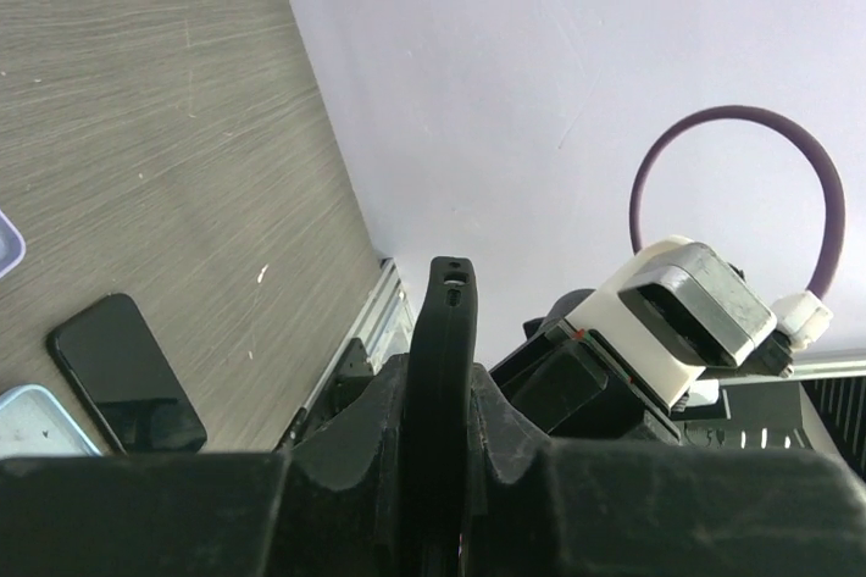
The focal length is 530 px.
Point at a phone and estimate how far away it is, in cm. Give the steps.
Pixel: (104, 348)
Edges: (89, 408), (169, 364)
Span in the image = √((169 - 89)² + (408 - 364)²) = 91 px
True span ≈ 6.8 cm
Distance = focal length · true span / span in the image = 530 · 6.8 / 91 = 39.6 cm
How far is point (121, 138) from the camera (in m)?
0.411
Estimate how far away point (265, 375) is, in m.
0.544
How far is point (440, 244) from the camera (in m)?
0.863
